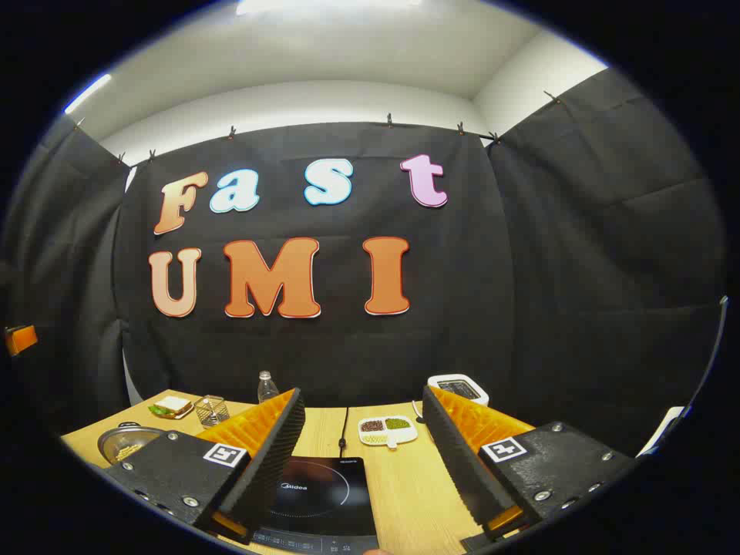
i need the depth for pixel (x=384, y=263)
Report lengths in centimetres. 96 cm
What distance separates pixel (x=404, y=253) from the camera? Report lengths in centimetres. 97 cm
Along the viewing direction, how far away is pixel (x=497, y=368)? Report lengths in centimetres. 92 cm
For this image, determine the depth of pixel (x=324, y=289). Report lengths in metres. 0.92 m
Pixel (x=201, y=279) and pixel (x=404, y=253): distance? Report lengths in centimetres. 84 cm
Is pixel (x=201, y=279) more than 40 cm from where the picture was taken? yes
